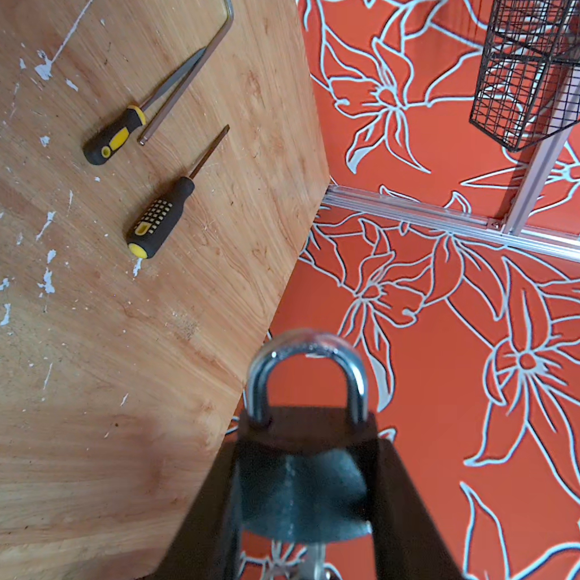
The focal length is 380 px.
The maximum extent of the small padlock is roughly 0.048 m.
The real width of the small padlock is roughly 0.031 m.
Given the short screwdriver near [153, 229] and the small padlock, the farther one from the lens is the short screwdriver.
